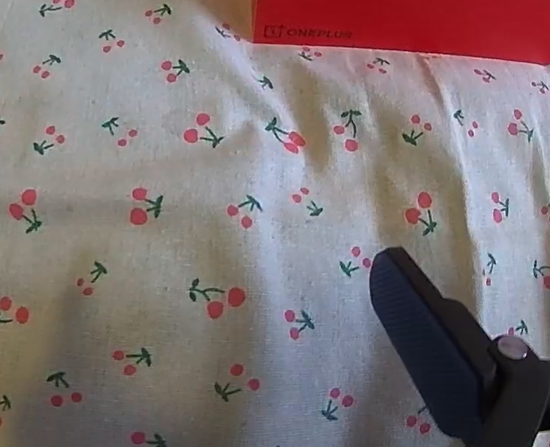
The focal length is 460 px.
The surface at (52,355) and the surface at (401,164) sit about 15 centimetres from each other.
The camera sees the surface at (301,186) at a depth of 18 centimetres.
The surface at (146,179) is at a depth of 16 centimetres.
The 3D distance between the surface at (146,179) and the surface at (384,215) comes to 9 centimetres.
